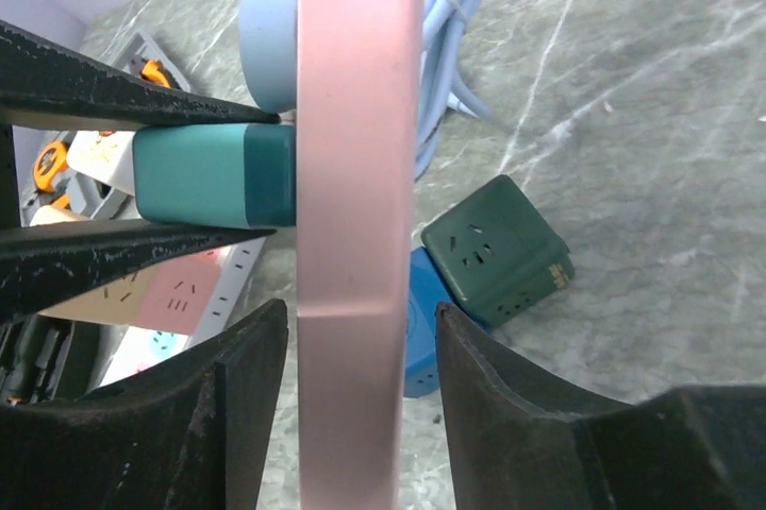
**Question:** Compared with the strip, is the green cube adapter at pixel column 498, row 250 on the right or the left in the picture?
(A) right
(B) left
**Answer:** A

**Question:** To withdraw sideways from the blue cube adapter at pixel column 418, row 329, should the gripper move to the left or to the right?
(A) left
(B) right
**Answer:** A

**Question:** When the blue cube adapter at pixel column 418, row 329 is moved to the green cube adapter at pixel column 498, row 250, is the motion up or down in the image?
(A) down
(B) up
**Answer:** B

